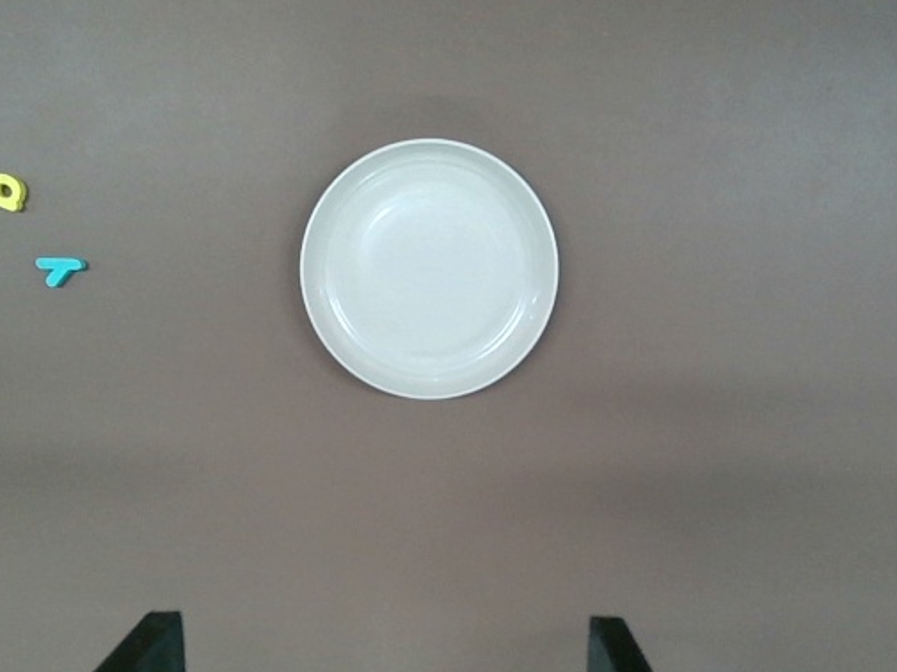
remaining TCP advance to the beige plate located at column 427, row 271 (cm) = 39.7
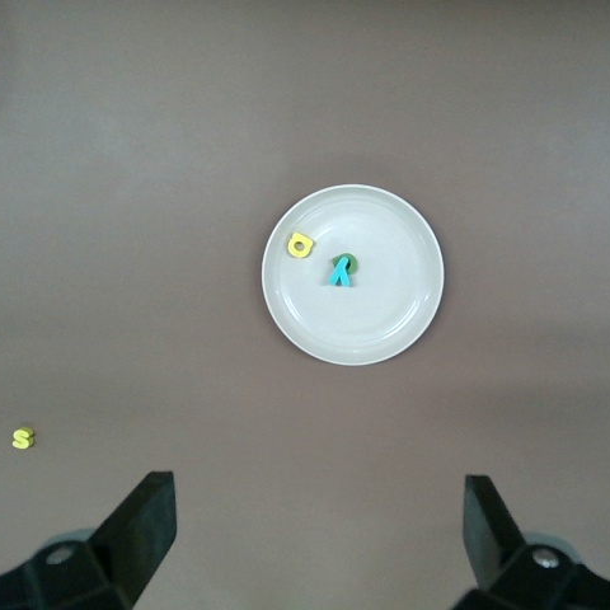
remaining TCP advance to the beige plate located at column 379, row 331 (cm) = 40.1
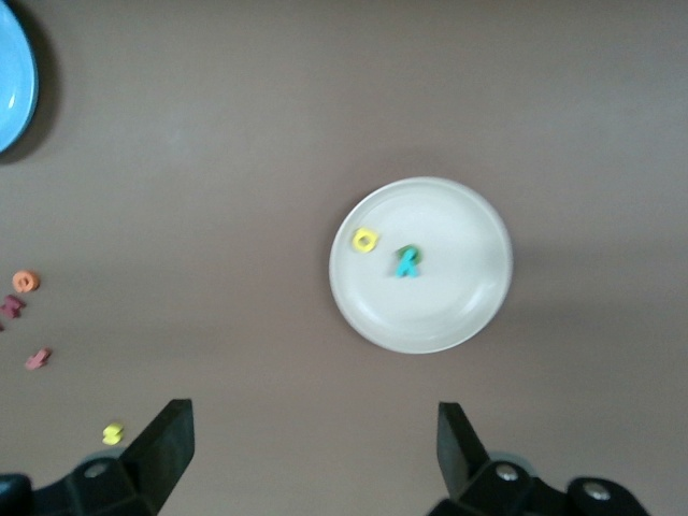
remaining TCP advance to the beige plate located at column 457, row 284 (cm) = 31.8
